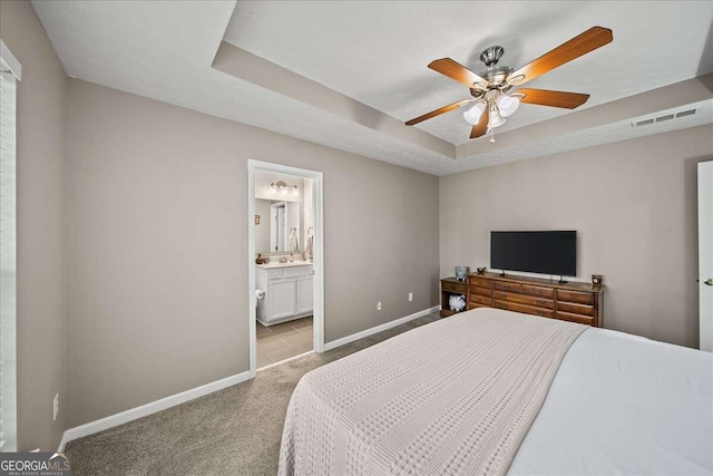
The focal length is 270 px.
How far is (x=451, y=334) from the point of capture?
1829 mm

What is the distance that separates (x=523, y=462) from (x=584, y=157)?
3701 millimetres

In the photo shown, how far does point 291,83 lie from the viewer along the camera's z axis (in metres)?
2.08

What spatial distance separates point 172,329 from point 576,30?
3519mm

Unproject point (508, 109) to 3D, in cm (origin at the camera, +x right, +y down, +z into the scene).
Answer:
(99, -83, 175)

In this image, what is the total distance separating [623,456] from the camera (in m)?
0.85

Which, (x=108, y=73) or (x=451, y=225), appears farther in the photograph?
(x=451, y=225)

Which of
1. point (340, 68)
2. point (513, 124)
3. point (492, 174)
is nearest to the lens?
point (340, 68)

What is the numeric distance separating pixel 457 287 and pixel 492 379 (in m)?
2.88

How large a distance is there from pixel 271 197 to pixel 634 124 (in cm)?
469

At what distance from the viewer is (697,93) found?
215cm

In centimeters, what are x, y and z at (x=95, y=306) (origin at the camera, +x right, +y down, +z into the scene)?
(-181, 47, 188)

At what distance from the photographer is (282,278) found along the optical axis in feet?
13.6

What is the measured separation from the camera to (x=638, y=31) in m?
1.68

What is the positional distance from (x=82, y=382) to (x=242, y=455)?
1212mm

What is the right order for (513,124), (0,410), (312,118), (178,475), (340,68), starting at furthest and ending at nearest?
1. (513,124)
2. (312,118)
3. (340,68)
4. (178,475)
5. (0,410)

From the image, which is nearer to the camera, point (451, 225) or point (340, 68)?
point (340, 68)

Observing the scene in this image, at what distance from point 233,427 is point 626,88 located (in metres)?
4.15

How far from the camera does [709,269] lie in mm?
2438

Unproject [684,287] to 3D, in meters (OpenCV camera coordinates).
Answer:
(3.27, 0.49, 2.69)

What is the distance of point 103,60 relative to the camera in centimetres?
165

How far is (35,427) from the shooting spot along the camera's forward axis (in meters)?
1.33

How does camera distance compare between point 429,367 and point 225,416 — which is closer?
point 429,367
